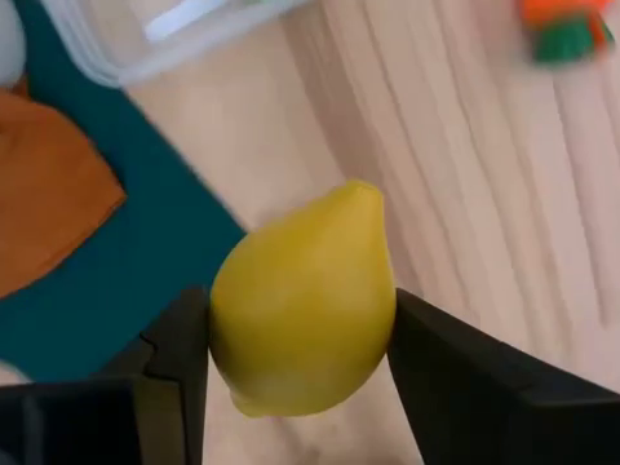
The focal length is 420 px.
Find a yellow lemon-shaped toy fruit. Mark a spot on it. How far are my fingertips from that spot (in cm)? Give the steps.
Where the fingertips would meet: at (301, 308), depth ≈ 10.9 cm
Yellow lemon-shaped toy fruit: at (301, 297), depth ≈ 8.7 cm
Ahead = object depth - fingertip depth = 8.7 - 10.9 = -2.2 cm
Right of the fingertips ≈ -0.2 cm
Down from the fingertips ≈ -0.6 cm
Straight-line distance = √(ahead² + right² + down²) = √((-2.2)² + (-0.2)² + (-0.6)²) = 2.3 cm
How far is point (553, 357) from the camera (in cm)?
31.3
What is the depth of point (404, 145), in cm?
27.7
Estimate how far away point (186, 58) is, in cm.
27.0
